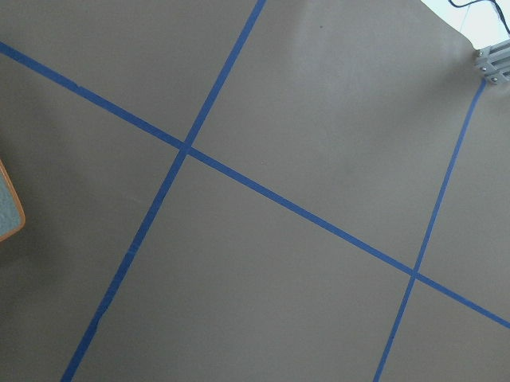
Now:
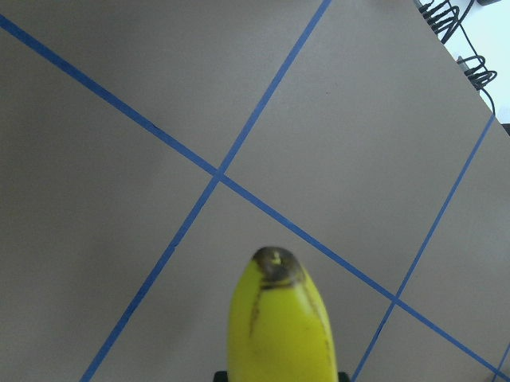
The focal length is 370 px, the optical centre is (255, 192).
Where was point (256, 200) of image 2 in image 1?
[442, 287]
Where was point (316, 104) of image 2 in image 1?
[473, 199]
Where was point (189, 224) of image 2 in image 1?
[400, 318]
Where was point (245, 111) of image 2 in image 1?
[426, 218]
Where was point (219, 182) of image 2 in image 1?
[416, 279]
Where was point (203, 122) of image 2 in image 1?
[400, 235]
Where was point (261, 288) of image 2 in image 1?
out of view
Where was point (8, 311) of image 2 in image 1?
out of view
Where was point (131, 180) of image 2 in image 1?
[360, 292]
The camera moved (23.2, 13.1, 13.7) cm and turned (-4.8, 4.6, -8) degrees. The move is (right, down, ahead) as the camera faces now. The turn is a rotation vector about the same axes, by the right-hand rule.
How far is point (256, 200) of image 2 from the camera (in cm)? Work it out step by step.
Same point in image 1: (442, 287)
Lens distortion: small
Corrected for the turn = (442, 287) rotated by (4.8, -4.6, 8) degrees = (391, 274)
Shift in x = 391 - 256 = 135 px
Pixels from centre = 391 - 255 = 136 px
Depth = (focal length × move right - pixels from centre × move ahead) / shift = (370 × 23.2 - 136 × 13.7) / 135 = (8584 - 1863.2) / 135 = 6720.8 / 135 = 49.8 cm
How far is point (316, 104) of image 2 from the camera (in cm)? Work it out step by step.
Same point in image 1: (473, 199)
Lens distortion: small
Corrected for the turn = (473, 199) rotated by (4.8, -4.6, 8) degrees = (434, 195)
Shift in x = 434 - 316 = 118 px
Pixels from centre = 434 - 255 = 179 px
Depth = (focal length × move right - pixels from centre × move ahead) / shift = (370 × 23.2 - 179 × 13.7) / 118 = (8584 - 2452.3) / 118 = 6131.7 / 118 = 52.0 cm
